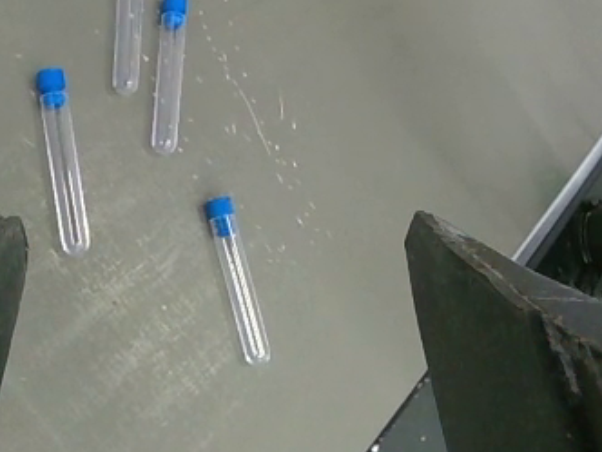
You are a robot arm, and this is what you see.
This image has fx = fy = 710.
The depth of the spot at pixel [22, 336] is 302 mm.
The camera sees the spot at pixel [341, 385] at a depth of 392 mm.
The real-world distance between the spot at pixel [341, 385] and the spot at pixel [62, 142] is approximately 194 mm.
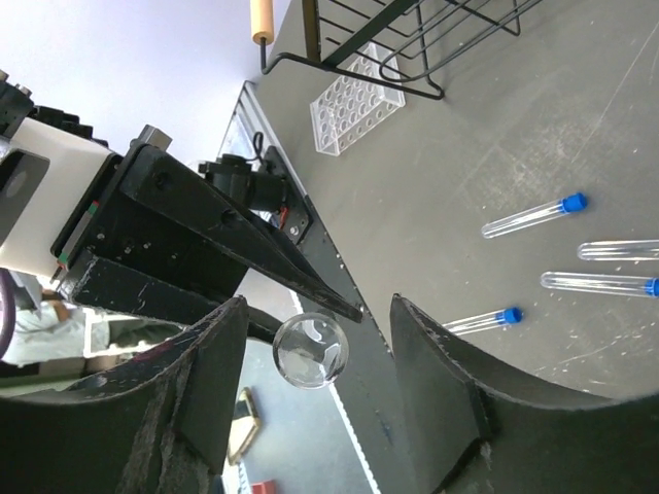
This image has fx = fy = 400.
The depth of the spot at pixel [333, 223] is 566 mm.
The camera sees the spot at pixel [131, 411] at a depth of 60 mm.
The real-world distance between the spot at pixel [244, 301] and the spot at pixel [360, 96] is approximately 411 mm.
